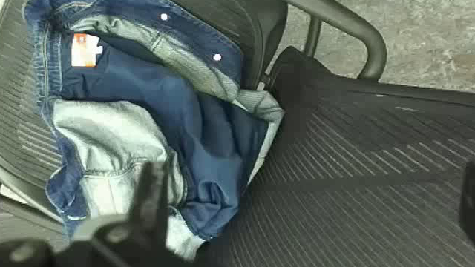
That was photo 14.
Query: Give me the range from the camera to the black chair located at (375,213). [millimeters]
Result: Around 624 millimeters.
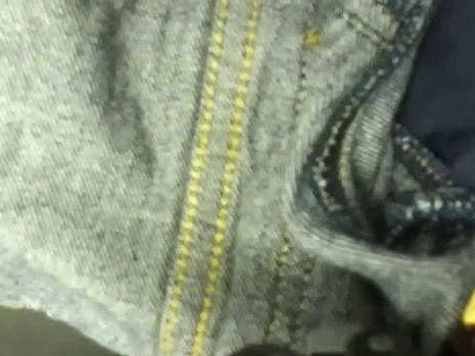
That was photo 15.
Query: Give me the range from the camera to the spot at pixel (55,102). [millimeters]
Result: Looks like 184 millimeters.
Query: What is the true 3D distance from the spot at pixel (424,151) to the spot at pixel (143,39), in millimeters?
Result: They're about 73 millimeters apart.
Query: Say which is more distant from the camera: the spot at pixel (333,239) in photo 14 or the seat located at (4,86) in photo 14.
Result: The seat located at (4,86) in photo 14, by depth.
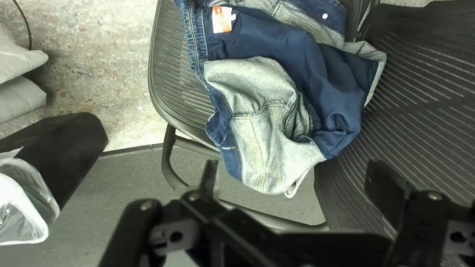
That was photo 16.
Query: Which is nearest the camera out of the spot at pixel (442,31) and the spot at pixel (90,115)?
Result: It's the spot at pixel (442,31).
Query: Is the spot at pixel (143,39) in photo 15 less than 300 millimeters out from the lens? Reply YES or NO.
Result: YES
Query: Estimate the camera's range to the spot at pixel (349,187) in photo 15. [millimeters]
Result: About 162 millimeters.
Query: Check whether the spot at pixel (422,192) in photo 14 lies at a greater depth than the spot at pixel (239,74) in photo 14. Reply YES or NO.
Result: NO
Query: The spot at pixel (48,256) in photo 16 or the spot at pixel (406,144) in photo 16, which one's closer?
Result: The spot at pixel (406,144) in photo 16.
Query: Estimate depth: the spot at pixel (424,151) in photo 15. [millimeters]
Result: 162 millimeters from the camera.
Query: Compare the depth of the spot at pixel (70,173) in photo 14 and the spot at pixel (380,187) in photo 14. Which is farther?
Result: That's the spot at pixel (70,173) in photo 14.
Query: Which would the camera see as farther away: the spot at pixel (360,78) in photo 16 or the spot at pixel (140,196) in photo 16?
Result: That would be the spot at pixel (140,196) in photo 16.
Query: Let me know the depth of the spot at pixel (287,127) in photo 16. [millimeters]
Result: It's 479 millimeters away.
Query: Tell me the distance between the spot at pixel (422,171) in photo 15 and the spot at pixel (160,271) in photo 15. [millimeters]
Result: That's roughly 70 millimeters.
